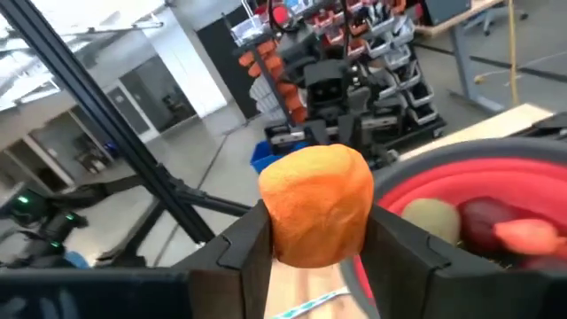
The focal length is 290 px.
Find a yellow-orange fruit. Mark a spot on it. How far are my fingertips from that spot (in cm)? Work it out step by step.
Where the fingertips would meet: at (312, 209), depth: about 10.9 cm
Yellow-orange fruit: at (317, 182), depth: about 8.8 cm
Forward = object depth - fingertip depth = 8.8 - 10.9 = -2.1 cm
Right of the fingertips: about 0.0 cm
Down from the fingertips: about -1.2 cm
Distance = sqrt(forward^2 + right^2 + down^2) = sqrt((-2.1)^2 + 0.0^2 + (-1.2)^2) = 2.4 cm
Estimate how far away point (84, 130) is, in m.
4.685
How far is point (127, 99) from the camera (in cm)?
494.4
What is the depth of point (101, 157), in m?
4.853
